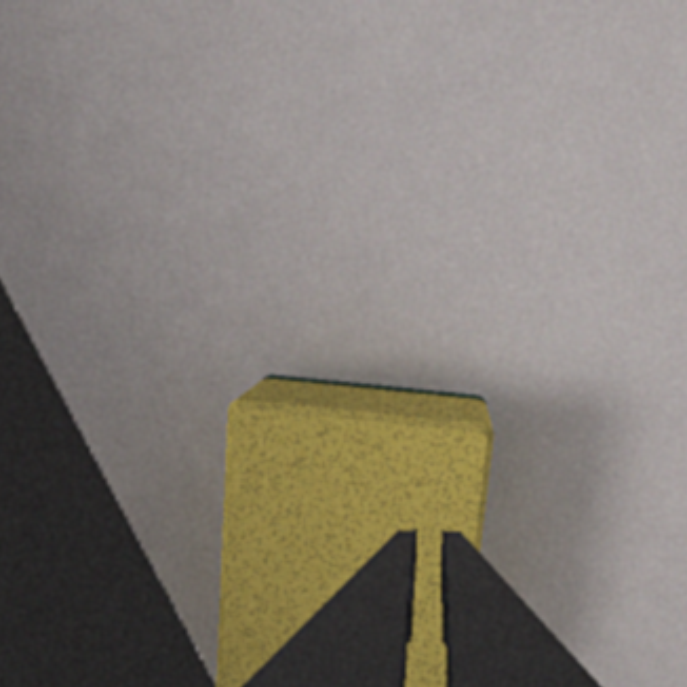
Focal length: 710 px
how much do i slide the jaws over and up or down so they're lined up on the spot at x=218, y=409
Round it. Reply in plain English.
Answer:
Getting the TCP in line with the spot at x=218, y=409 takes 7 centimeters left and 1 centimeter up.
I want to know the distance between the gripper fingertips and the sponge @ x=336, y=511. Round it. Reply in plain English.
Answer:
Distance from the fingertips to the sponge @ x=336, y=511: 5 centimeters.
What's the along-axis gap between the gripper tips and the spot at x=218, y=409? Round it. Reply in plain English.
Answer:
Ignoring sideways offset, the spot at x=218, y=409 is ahead of the fingertips along the gripper's pointing direction by 8 centimeters.
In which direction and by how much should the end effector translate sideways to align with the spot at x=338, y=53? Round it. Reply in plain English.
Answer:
Relative to the jaws, the side-to-side position of the spot at x=338, y=53 is 3 centimeters left.
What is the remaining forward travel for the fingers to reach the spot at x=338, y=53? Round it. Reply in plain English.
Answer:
The approach-axis offset between the TCP and the spot at x=338, y=53 is 8 centimeters.
